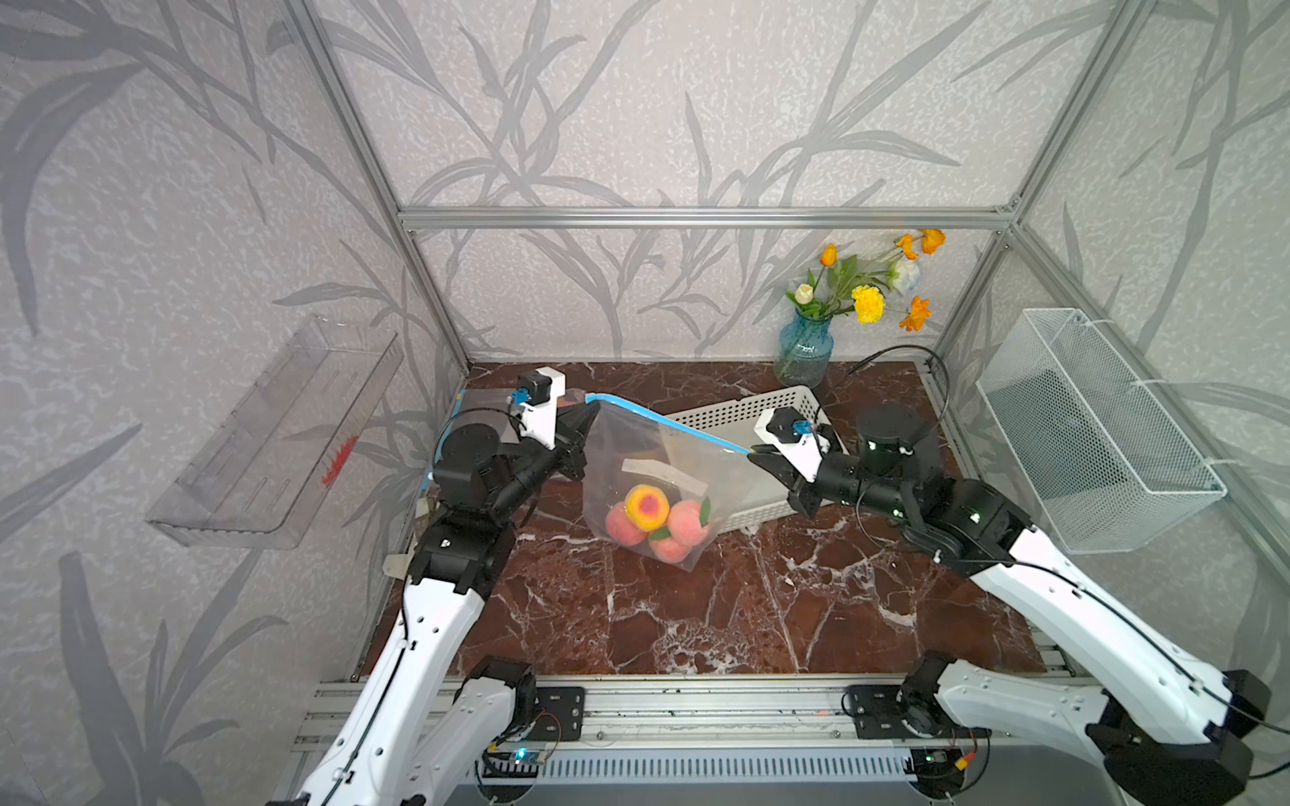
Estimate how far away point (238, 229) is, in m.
0.642
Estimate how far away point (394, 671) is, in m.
0.430
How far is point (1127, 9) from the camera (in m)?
0.710
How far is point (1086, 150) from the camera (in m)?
0.821
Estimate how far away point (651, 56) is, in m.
0.778
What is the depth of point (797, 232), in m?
1.018
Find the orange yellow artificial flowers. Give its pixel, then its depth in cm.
(858, 289), 95.0 cm
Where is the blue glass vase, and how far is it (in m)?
(806, 346), 1.109 m
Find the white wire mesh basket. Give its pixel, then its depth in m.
(1125, 481), 0.610 m
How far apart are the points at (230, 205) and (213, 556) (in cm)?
44.3
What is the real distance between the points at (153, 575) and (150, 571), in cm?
0.6
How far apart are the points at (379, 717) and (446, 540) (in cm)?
15.5
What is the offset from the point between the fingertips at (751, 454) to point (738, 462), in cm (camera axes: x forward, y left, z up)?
0.4, 1.7, -1.1
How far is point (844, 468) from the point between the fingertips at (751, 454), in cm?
13.4
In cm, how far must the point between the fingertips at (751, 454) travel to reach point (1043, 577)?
32.3
